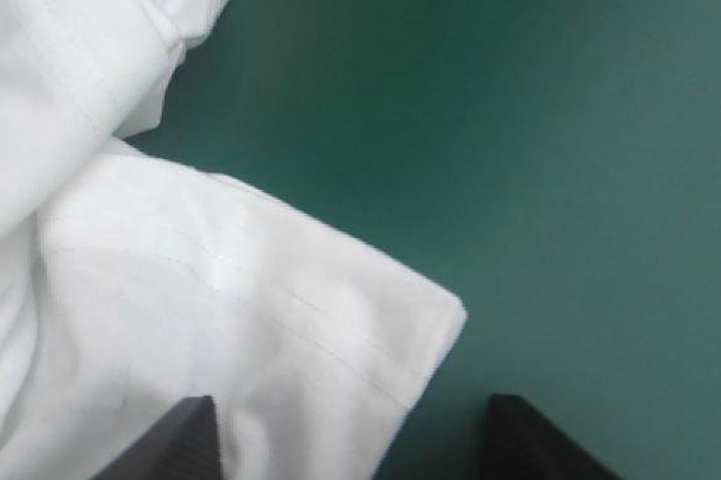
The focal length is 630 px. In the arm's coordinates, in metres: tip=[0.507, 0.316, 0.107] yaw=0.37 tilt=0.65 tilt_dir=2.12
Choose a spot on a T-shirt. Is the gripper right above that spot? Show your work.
T-shirt: at (254, 331)
Where the gripper would land: (347, 441)
Error right in the image ~ -0.020 m
Error up in the image ~ 0.022 m
Image right, in the arm's axes = (cos(yaw), sin(yaw)) = (cos(0.37), sin(0.37)) = (0.932, 0.362)
Image up, in the arm's axes = (-sin(yaw), cos(yaw)) = (-0.362, 0.932)
Move = error right * image right + error up * image up = -0.020 * (0.932, 0.362) + 0.022 * (-0.362, 0.932) = (-0.027, 0.013) m
Goal = tip + move = (0.507, 0.316) + (-0.027, 0.013) = (0.480, 0.329) m
Distance to move = sqrt((-0.027)**2 + 0.013**2) = 0.030 m
Lined up (within 0.02 m)? 0.030 >= 0.02, so no
